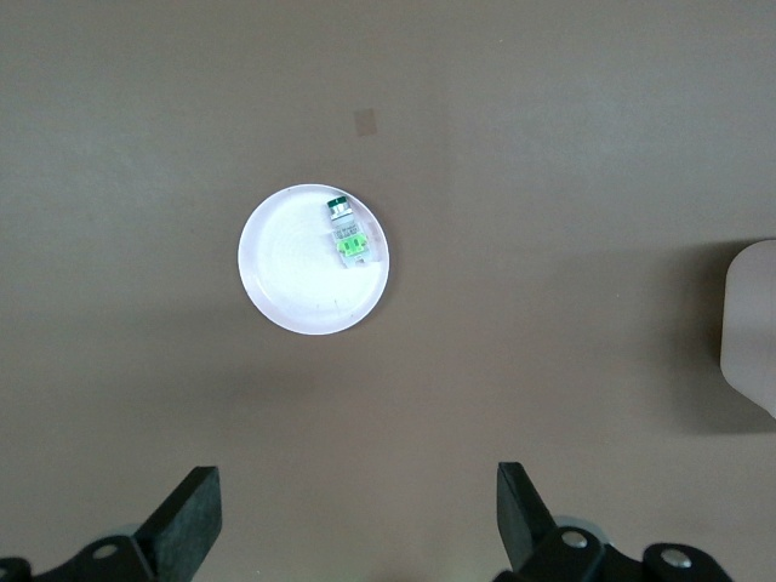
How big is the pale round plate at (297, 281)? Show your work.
Real span ≈ 18.5 cm
Edge pixels: (313, 184), (313, 334)
Apparent span = 334 - 184 = 150 px
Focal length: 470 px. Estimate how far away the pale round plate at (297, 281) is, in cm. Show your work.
Distance from the camera = focal length × real span / apparent span = 470 × 18.5 / 150 = 58.0 cm
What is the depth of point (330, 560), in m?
0.670
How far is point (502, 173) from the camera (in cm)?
56.9
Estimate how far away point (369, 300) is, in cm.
58.9
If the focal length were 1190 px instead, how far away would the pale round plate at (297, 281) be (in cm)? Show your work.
Distance from the camera = focal length × real span / apparent span = 1190 × 18.5 / 150 = 146.8 cm
